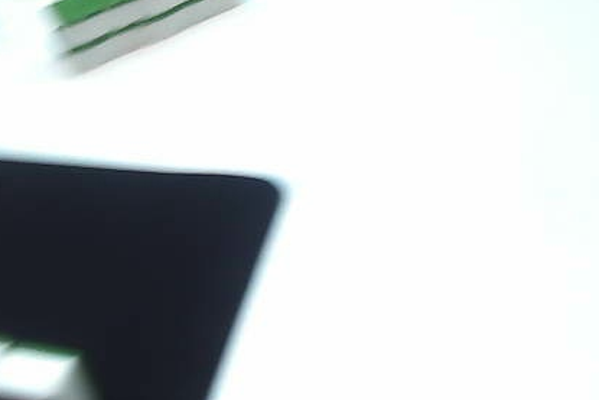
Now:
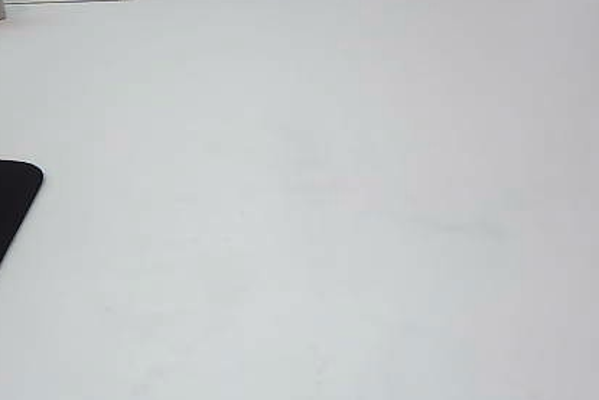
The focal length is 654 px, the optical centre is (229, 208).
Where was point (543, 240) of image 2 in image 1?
out of view
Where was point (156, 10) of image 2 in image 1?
out of view
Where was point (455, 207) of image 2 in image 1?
out of view
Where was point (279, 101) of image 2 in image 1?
[527, 112]
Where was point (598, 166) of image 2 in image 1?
out of view
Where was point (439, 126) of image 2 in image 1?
out of view
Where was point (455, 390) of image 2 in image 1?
out of view
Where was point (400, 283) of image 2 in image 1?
out of view
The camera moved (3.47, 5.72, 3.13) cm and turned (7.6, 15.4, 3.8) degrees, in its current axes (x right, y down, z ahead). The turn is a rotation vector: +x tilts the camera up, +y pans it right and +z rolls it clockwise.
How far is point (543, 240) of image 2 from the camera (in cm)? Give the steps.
In image 1: out of view, so can't triangulate
Depth by eye: about 30.5 cm
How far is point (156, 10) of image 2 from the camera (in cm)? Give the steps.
In image 1: out of view, so can't triangulate
Depth by eye: about 54.6 cm
